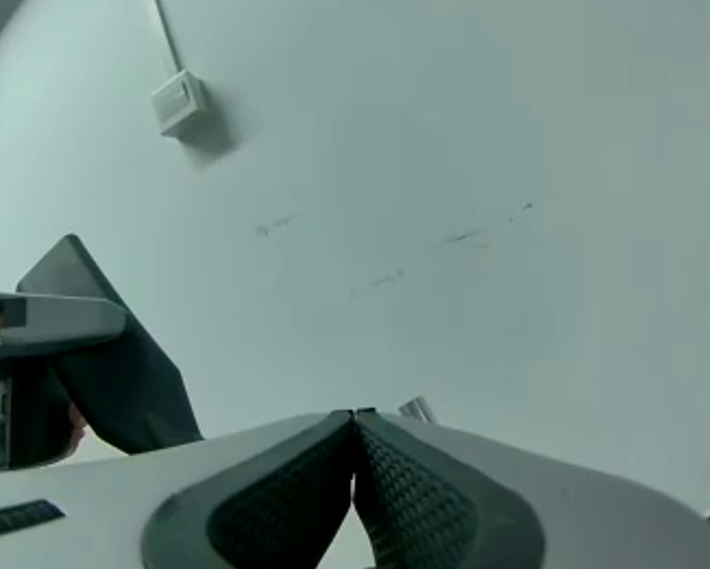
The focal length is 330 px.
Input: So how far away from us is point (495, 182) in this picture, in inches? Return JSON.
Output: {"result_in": 17.8}
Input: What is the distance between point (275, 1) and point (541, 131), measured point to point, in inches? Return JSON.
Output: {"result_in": 20.1}
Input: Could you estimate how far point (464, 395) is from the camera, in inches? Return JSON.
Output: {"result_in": 20.6}
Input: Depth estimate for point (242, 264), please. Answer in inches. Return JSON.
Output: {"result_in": 21.8}
